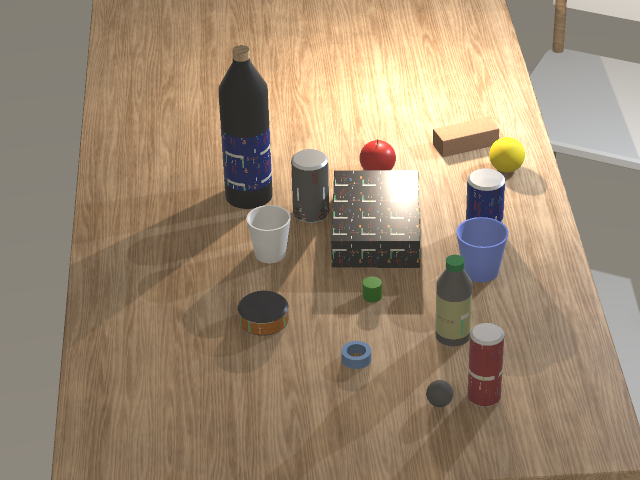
1. What's the length of the vector from the can seen at column 310, row 185 to point column 267, row 228? Answer in a sentence.
That's roughly 0.11 meters.
2. What's the length of the vector from the bottle seen at column 453, row 303 to the box seen at column 375, row 219? Answer in a sentence.
That's roughly 0.31 meters.
3. What's the length of the vector from the cup seen at column 269, row 232 to point column 315, row 184? Answer in a sentence.
That's roughly 0.15 meters.
4. What's the length of the vector from point column 335, row 262 to point column 326, row 69? Answer in a sentence.
That's roughly 0.68 meters.
